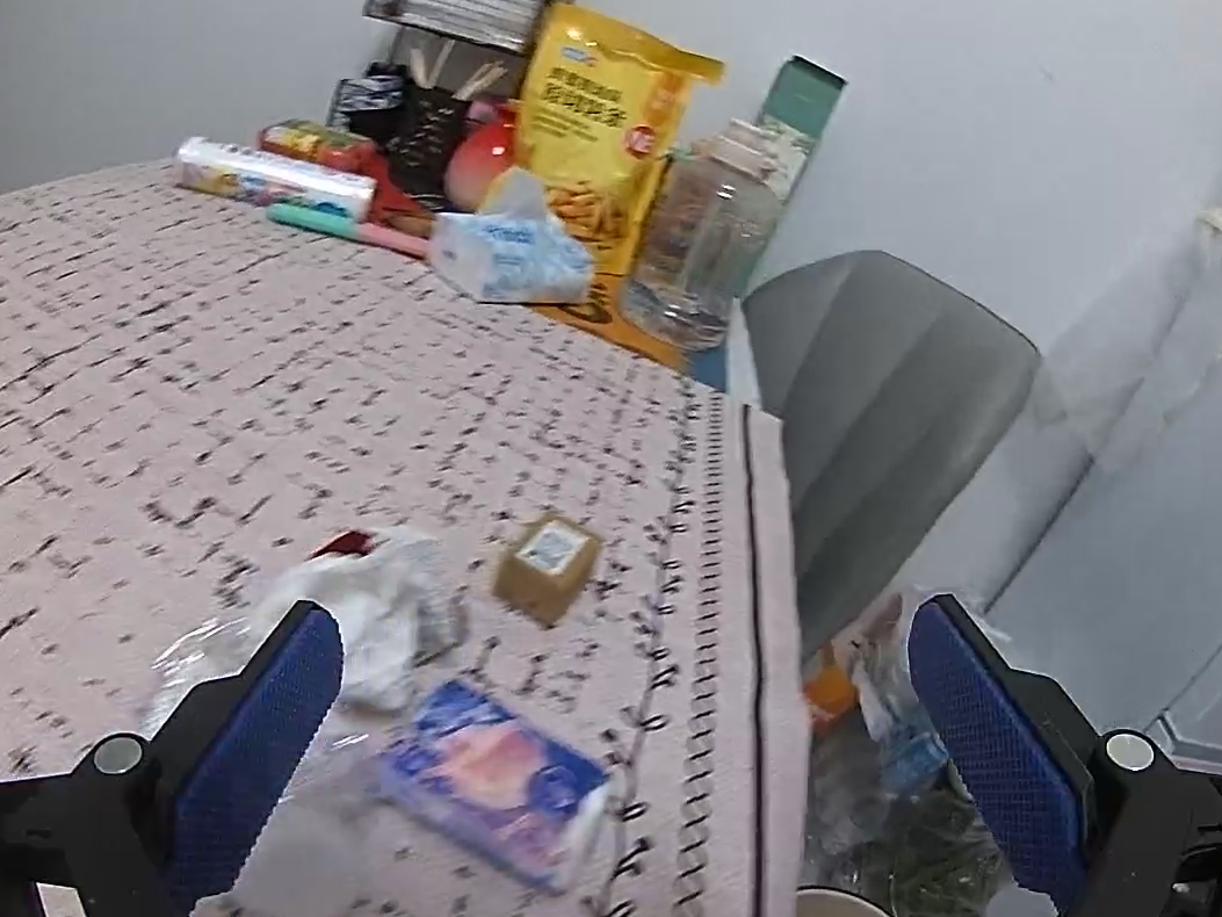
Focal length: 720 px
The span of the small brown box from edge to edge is 0.04 meters.
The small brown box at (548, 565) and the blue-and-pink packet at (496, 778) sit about 0.11 meters from each other.
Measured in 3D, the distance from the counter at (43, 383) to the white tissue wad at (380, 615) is 0.25 meters.
